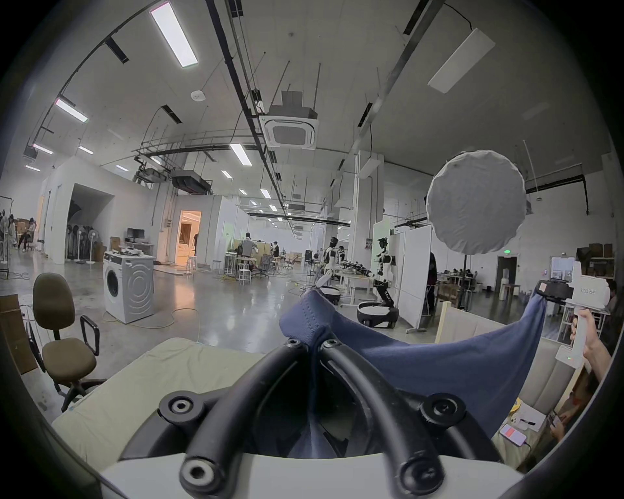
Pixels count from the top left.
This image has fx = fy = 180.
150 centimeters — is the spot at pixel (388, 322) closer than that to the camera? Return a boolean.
False

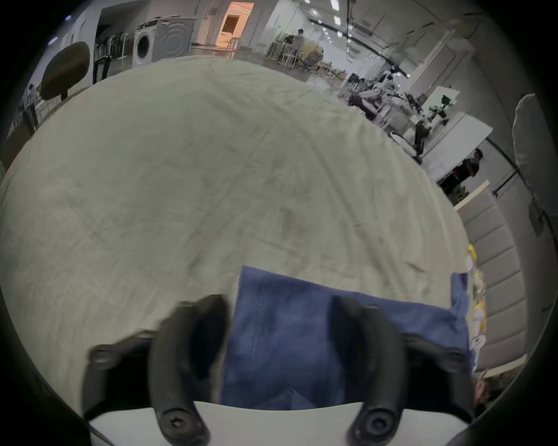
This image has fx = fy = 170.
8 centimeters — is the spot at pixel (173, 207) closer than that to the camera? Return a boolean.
False

